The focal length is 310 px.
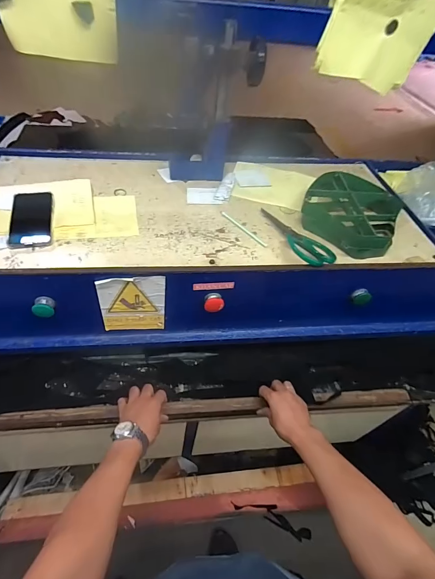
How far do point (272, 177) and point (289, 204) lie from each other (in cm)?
13.1

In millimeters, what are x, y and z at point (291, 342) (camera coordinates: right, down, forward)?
(179, 133, 780)

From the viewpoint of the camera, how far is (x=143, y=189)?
75.7 cm

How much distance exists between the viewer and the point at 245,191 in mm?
807

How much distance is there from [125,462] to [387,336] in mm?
677

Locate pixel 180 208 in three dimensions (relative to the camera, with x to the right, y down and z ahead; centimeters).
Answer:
(-8.9, -18.8, 73.3)

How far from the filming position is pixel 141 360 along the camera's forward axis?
73.5cm

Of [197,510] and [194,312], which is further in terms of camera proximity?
[197,510]

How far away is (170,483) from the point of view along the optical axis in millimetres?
1357

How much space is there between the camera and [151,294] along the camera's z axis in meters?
0.603

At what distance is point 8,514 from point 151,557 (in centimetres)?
65.5

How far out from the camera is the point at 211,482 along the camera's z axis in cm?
141.6

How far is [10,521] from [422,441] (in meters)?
2.037

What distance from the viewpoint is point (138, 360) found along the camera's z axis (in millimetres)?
735

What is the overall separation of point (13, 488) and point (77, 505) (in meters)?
1.353

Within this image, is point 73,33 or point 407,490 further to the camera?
point 407,490

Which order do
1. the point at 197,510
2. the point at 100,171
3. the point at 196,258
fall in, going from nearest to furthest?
the point at 196,258 < the point at 100,171 < the point at 197,510

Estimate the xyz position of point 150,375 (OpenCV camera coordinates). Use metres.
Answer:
(-0.162, 0.209, 0.733)

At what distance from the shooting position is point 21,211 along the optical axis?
0.628 metres

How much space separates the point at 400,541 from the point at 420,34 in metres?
0.940

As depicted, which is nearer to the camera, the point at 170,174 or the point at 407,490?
the point at 170,174

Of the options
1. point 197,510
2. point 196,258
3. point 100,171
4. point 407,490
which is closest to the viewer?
point 196,258

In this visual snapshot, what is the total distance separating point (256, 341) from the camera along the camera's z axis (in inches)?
29.67
